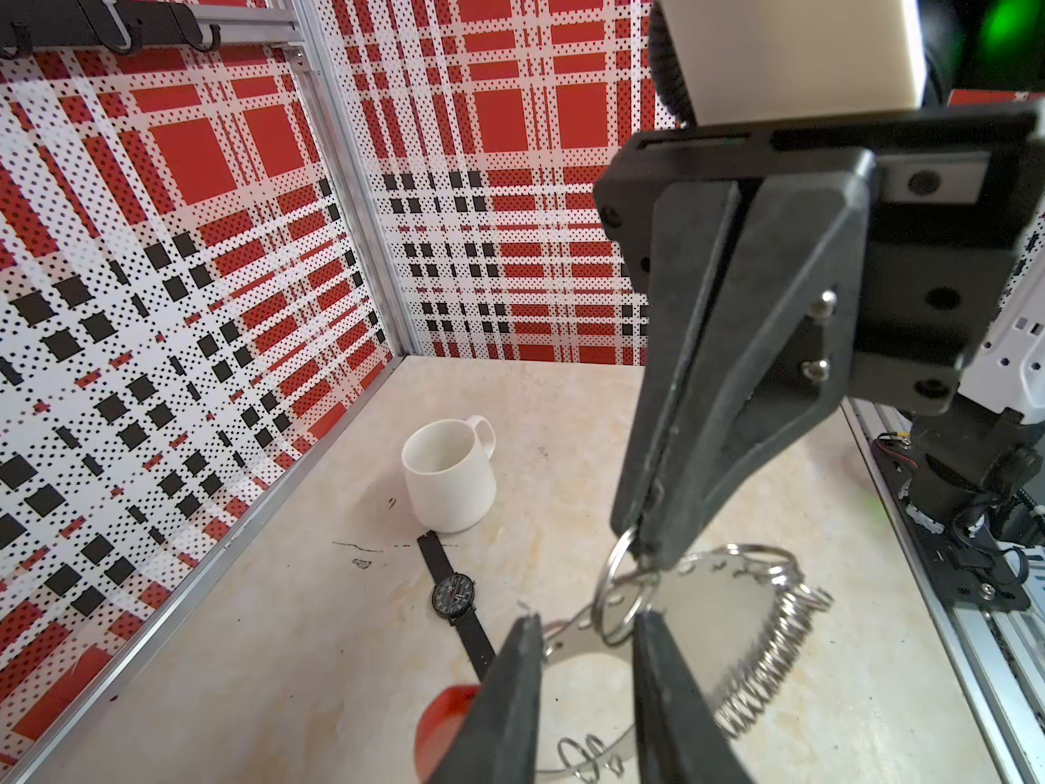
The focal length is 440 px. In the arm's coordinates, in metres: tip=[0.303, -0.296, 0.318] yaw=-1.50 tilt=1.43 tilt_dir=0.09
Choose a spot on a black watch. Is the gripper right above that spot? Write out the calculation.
Black watch: at (454, 596)
Where the gripper would land: below the picture
Error right in the picture ~ -0.154 m
Error up in the picture ~ 0.196 m
Picture right, in the arm's axes = (cos(yaw), sin(yaw)) = (cos(-1.50), sin(-1.50)) = (0.071, -0.997)
Picture up, in the arm's axes = (-sin(yaw), cos(yaw)) = (0.997, 0.071)
Move = error right * picture right + error up * picture up = -0.154 * (0.071, -0.997) + 0.196 * (0.997, 0.071) = (0.184, 0.167) m
Target = tip + move = (0.303, -0.296) + (0.184, 0.167) = (0.487, -0.129) m
Distance to move = sqrt(0.184**2 + 0.167**2) = 0.248 m
Lined up (within 0.02 m)? 0.248 >= 0.02, so no
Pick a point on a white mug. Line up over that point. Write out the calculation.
White mug: at (448, 475)
Where the gripper would land: below the picture
Error right in the picture ~ -0.158 m
Error up in the picture ~ 0.273 m
Picture right, in the arm's axes = (cos(yaw), sin(yaw)) = (cos(-1.50), sin(-1.50)) = (0.071, -0.997)
Picture up, in the arm's axes = (-sin(yaw), cos(yaw)) = (0.997, 0.071)
Move = error right * picture right + error up * picture up = -0.158 * (0.071, -0.997) + 0.273 * (0.997, 0.071) = (0.261, 0.177) m
Target = tip + move = (0.303, -0.296) + (0.261, 0.177) = (0.564, -0.119) m
Distance to move = sqrt(0.261**2 + 0.177**2) = 0.315 m
Lined up to begin with (within 0.02 m)? 0.315 >= 0.02, so no
